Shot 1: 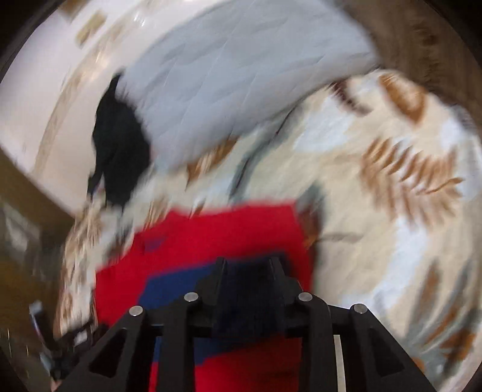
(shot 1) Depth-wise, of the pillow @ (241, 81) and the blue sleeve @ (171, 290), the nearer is the blue sleeve.
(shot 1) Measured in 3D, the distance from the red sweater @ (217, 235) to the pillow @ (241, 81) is 26.2 cm.
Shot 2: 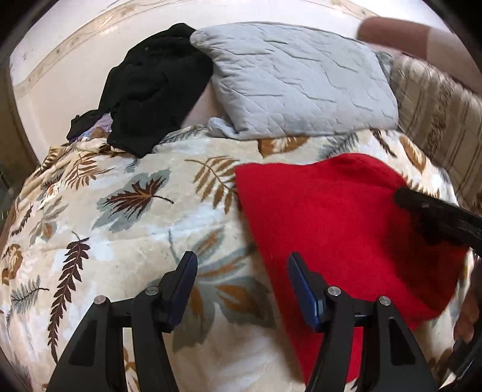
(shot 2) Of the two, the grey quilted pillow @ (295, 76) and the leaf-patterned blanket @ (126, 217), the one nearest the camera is the leaf-patterned blanket.
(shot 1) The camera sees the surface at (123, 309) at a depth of 23.0 cm.
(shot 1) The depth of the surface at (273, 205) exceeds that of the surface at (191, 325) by 14.0 cm.
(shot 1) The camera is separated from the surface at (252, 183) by 25.8 cm.
